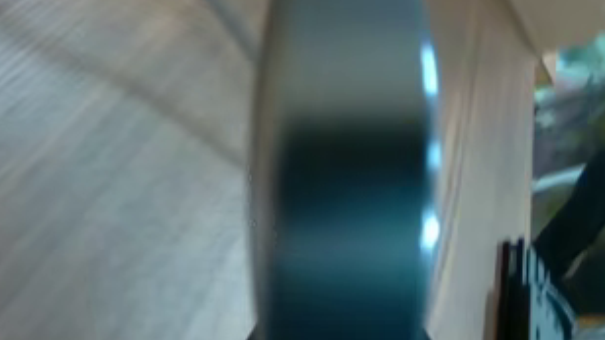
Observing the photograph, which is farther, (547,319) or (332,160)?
(547,319)

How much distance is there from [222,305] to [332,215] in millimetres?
232

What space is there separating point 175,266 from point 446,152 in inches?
11.69

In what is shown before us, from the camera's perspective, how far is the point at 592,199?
160.8 centimetres

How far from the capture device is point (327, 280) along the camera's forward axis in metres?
0.057

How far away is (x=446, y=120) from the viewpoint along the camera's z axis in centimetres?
51.9

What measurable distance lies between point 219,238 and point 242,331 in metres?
0.040

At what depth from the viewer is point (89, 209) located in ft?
0.774

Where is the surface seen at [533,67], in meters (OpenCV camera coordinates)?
(0.296, -0.130, 0.792)

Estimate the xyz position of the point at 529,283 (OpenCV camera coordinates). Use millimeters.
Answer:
(181, 90, 509)

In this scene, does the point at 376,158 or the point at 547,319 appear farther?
the point at 547,319

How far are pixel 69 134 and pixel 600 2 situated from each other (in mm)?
721

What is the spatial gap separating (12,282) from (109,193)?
4.8 cm

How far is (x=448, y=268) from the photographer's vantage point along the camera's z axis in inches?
17.89

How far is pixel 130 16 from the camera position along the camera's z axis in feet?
0.890

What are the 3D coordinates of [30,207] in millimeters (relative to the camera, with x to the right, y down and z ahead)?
(-90, 12, 218)

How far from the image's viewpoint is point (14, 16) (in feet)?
0.749

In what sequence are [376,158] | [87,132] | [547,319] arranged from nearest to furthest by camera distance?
[376,158]
[87,132]
[547,319]

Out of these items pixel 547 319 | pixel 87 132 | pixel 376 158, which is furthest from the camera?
pixel 547 319

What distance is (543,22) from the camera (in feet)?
2.619

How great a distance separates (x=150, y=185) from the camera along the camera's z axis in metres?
0.260

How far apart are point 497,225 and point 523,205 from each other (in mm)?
84
